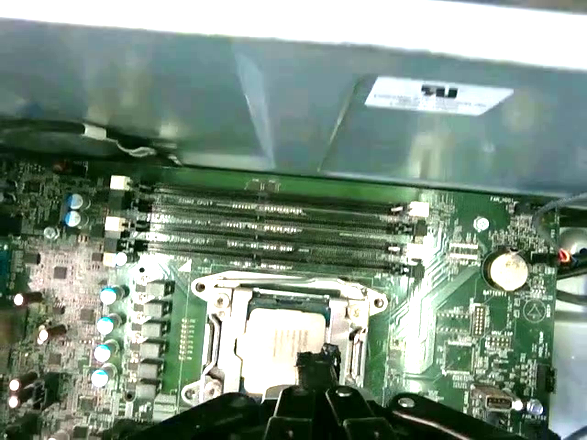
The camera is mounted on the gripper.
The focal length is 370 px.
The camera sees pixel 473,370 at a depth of 19 cm.
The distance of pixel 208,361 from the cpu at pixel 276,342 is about 4 cm.
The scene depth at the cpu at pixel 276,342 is 18 cm.
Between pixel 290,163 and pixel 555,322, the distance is 18 cm.
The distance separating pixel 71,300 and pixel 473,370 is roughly 22 cm.
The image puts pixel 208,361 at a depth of 19 cm.
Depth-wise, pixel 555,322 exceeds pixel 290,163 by 4 cm.
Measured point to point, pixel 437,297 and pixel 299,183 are 10 cm apart.
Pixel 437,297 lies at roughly 19 cm from the camera.
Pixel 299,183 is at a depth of 19 cm.
